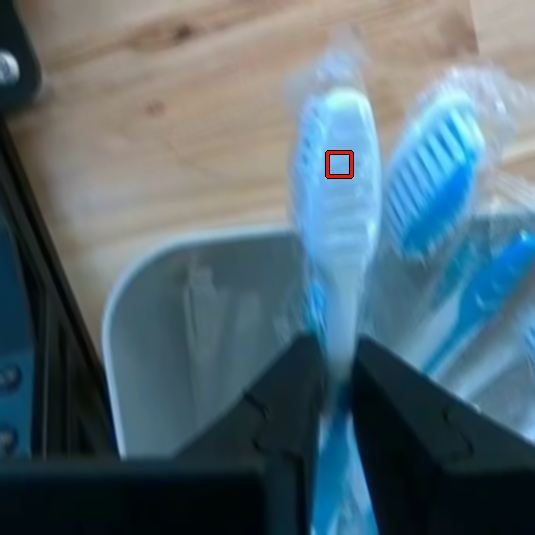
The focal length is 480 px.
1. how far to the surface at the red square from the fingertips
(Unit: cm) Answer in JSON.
{"value_cm": 4.4}
